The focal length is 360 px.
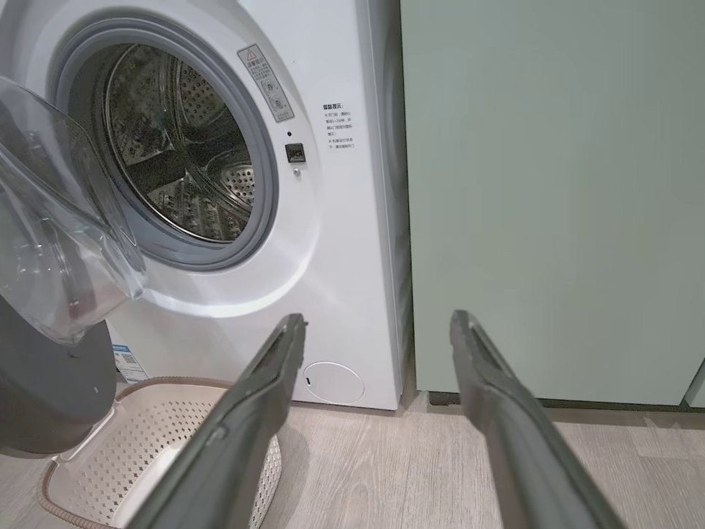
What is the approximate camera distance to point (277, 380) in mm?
79

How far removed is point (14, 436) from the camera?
29.0 centimetres

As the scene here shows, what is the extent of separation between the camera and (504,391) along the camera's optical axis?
2.75 inches

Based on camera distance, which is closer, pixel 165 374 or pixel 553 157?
pixel 553 157

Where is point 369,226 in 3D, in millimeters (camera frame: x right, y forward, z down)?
(23, 462, -47)

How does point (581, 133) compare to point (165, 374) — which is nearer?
point (581, 133)

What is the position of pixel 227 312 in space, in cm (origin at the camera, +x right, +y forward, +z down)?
(-21.0, 61.6, 8.3)

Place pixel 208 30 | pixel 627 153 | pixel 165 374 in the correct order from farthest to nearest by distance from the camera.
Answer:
pixel 165 374 → pixel 208 30 → pixel 627 153

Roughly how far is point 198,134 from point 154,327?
412 millimetres

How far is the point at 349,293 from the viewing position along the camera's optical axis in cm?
52.7

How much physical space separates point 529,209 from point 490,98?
13.6 centimetres

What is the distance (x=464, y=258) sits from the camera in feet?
1.52

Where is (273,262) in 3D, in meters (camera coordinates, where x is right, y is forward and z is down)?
(-0.119, 0.554, -0.001)

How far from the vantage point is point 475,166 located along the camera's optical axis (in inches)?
15.71

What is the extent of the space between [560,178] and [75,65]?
0.61 meters

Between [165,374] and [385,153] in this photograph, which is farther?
[165,374]

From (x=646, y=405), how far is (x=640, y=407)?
17mm

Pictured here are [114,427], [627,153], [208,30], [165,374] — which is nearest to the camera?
[627,153]

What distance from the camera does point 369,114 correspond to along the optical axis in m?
0.39

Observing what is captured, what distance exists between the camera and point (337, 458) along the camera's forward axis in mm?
615

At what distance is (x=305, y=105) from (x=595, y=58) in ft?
0.97

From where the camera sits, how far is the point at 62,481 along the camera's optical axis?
1.653 ft

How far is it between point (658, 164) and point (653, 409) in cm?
47.7
